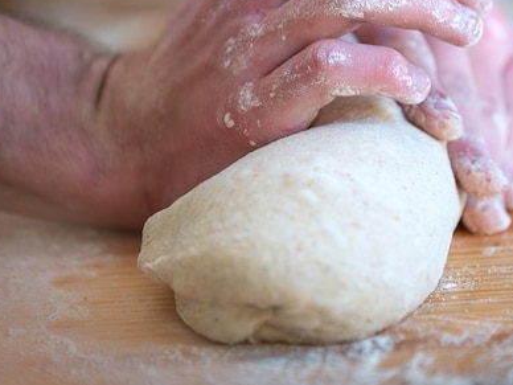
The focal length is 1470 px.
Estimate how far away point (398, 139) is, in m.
0.678
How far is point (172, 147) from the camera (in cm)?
72.0
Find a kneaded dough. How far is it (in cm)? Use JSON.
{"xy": [311, 232], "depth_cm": 62.2}
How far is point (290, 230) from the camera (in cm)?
62.0
